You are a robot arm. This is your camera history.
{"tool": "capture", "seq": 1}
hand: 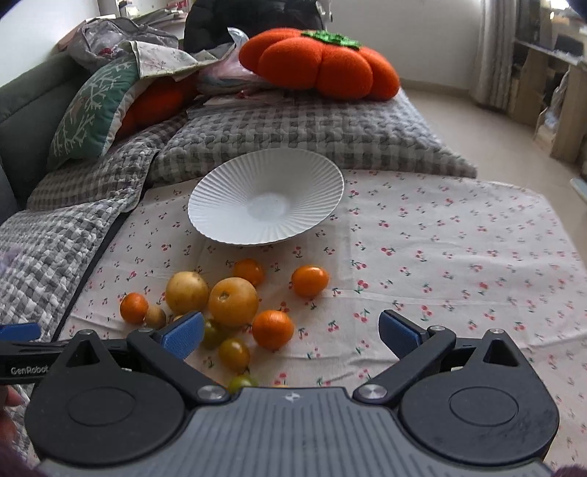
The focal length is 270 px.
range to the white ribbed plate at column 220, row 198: 0.384m
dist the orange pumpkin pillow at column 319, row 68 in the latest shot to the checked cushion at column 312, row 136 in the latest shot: 0.155m
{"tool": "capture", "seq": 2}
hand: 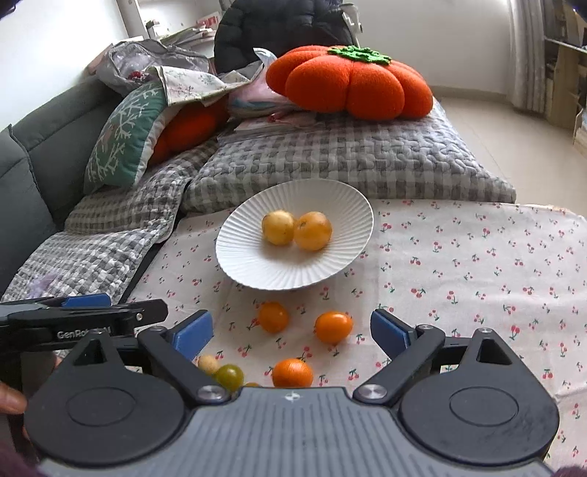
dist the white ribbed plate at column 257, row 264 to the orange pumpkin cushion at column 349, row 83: 0.361m
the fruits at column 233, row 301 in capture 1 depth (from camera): 0.250m
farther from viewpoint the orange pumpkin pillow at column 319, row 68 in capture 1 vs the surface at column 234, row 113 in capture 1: the surface at column 234, row 113 in capture 1
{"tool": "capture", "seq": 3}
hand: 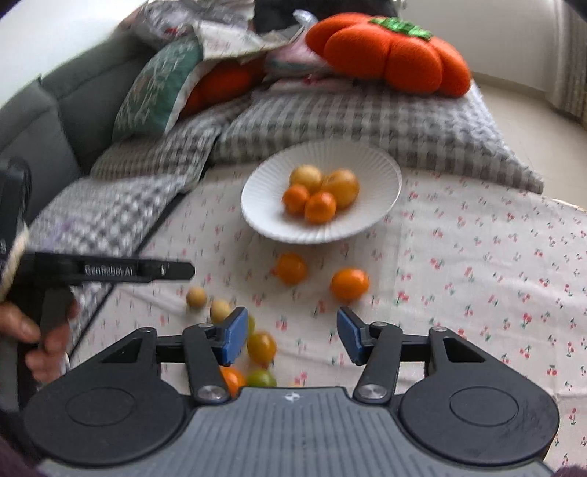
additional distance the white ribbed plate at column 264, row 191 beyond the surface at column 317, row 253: 0.054m
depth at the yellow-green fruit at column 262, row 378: 0.223m
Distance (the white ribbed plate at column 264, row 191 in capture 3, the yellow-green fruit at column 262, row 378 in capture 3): 0.253m
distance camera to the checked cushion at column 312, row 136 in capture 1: 0.426m
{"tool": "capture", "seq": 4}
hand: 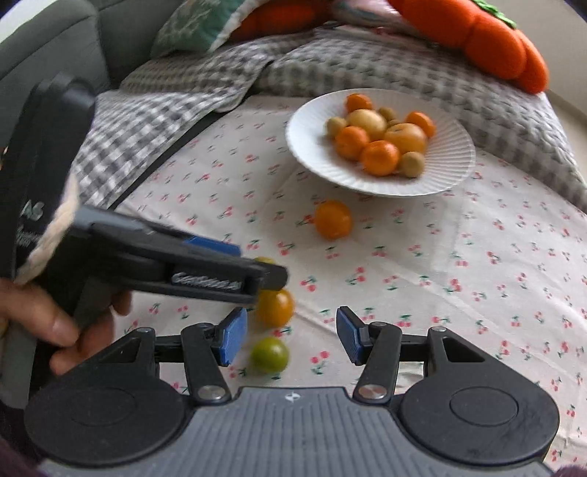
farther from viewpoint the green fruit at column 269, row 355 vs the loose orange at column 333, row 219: the loose orange
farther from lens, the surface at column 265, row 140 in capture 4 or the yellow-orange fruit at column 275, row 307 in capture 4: the surface at column 265, row 140 in capture 4
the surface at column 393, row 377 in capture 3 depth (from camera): 0.062m
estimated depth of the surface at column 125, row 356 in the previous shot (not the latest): 0.070m
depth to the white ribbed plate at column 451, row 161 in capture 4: 0.243m
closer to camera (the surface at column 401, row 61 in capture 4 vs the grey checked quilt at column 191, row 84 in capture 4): the surface at column 401, row 61 in capture 4
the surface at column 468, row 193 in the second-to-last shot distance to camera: 0.325m
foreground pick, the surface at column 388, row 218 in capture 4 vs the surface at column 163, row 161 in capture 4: the surface at column 388, row 218 in capture 4
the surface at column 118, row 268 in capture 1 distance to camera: 0.349m
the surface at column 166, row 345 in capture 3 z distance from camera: 0.081m
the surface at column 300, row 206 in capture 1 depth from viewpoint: 0.361m
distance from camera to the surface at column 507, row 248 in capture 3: 0.263m
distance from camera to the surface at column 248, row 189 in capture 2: 0.466m
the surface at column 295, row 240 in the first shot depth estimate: 0.343m
